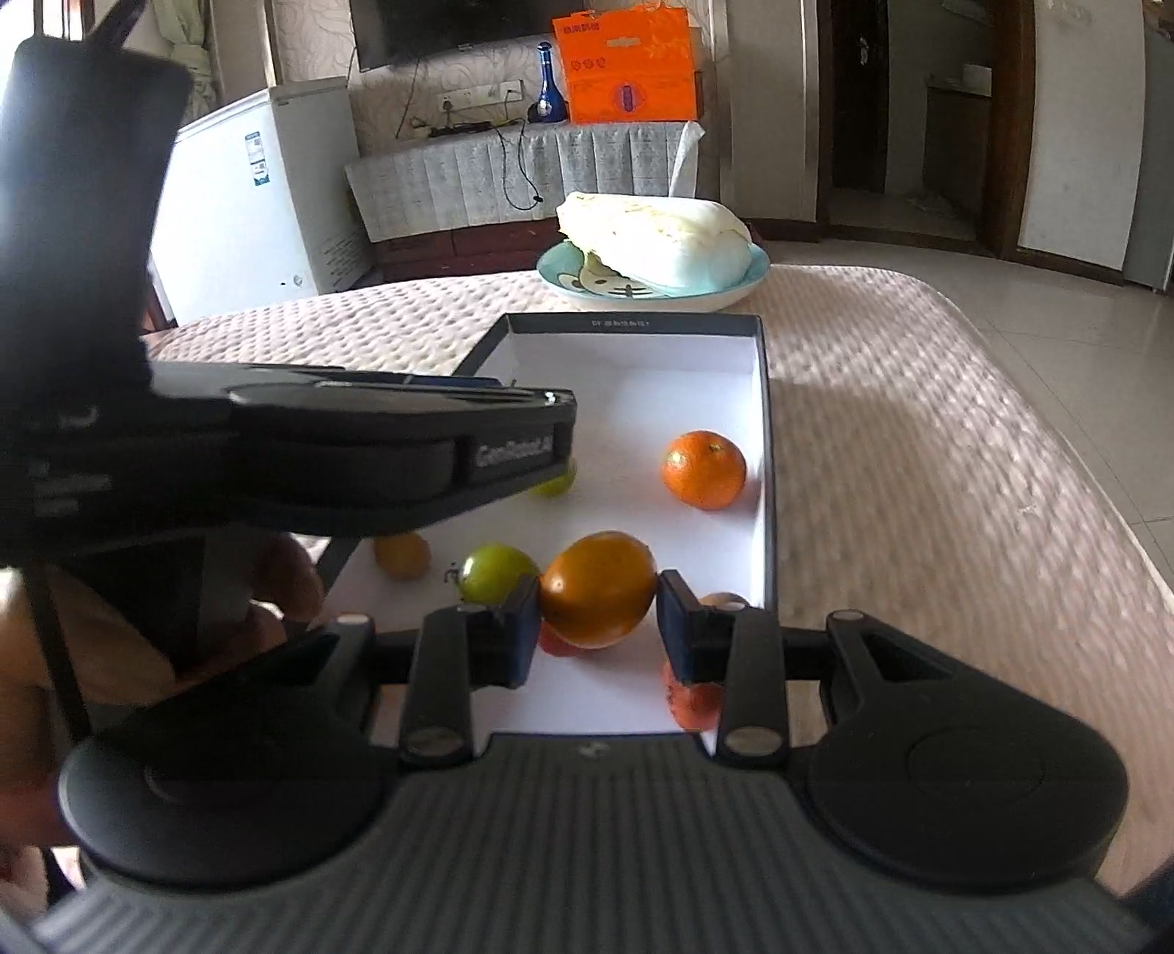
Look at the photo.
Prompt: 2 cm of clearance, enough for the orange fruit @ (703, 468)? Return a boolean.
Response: false

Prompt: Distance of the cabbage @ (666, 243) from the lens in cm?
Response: 40.4 cm, roughly.

